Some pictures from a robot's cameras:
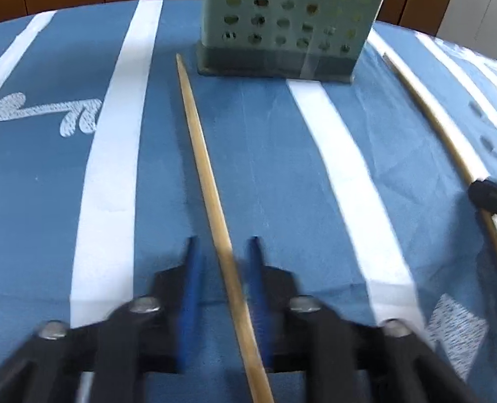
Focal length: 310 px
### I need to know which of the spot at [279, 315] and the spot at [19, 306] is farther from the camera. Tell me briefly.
The spot at [19, 306], I'd say.

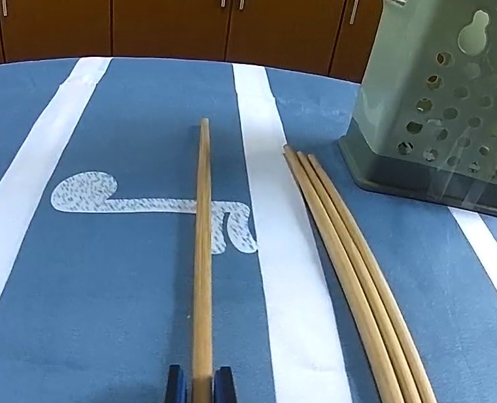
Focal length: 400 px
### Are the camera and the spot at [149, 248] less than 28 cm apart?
Yes

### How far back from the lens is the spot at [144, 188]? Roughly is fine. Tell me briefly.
Estimated at 19 cm.

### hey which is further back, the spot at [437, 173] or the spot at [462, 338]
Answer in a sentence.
I'd go with the spot at [437, 173].

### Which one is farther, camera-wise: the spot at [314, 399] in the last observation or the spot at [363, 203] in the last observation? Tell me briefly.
The spot at [363, 203] in the last observation, by depth.

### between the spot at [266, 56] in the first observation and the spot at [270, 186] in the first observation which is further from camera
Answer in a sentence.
The spot at [266, 56] in the first observation is the farther one.

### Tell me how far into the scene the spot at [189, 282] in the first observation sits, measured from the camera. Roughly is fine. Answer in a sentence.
The spot at [189, 282] in the first observation sits about 9 cm away.

